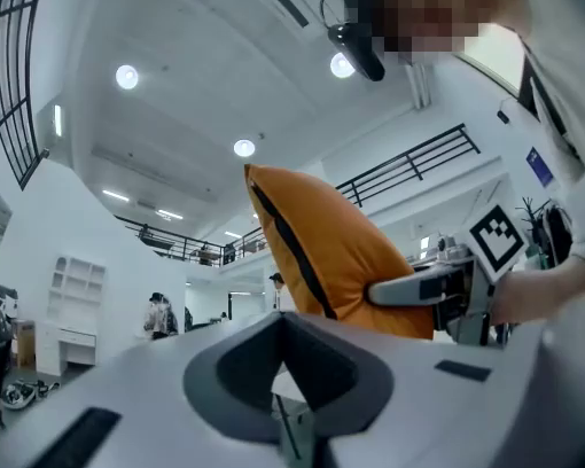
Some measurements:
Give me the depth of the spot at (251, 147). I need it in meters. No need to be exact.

Close to 3.8 meters.

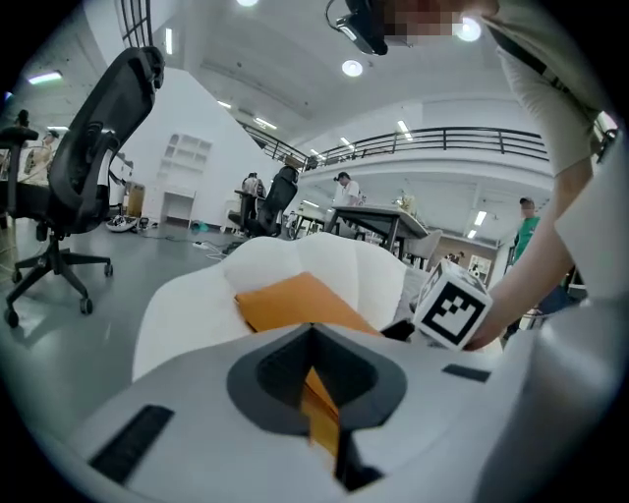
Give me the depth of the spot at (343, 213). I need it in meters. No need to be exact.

Close to 1.1 meters.

